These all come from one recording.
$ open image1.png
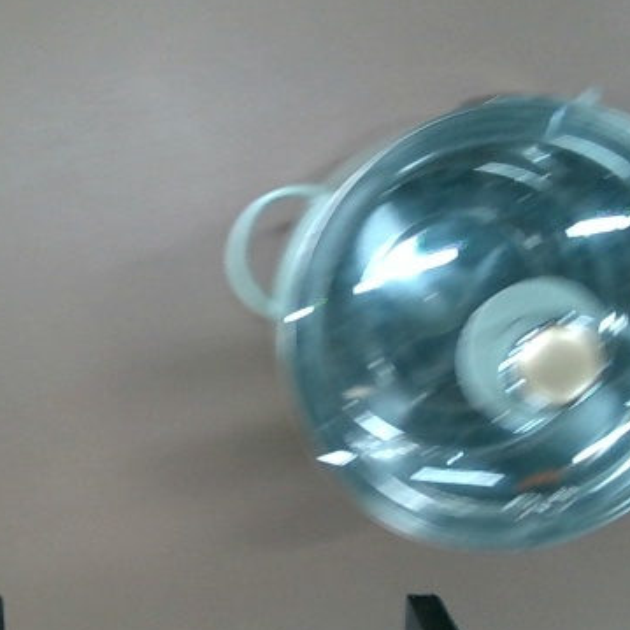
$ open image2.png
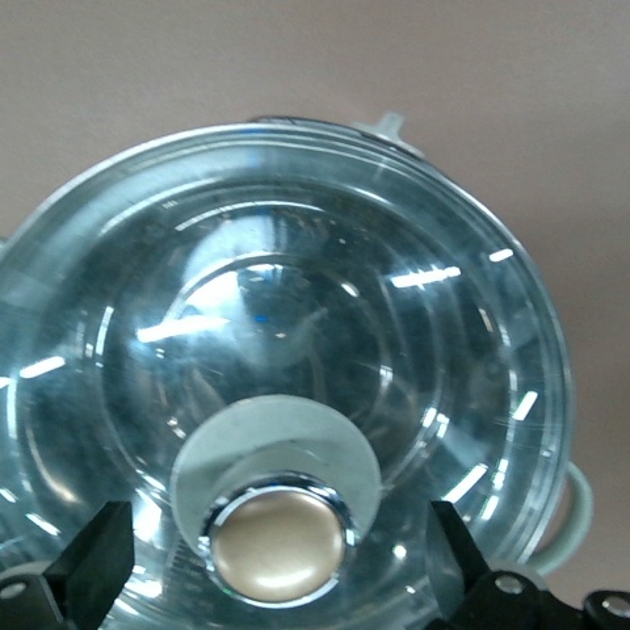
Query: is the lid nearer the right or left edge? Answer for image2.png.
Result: Left.
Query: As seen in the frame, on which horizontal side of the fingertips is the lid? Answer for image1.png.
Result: Right.
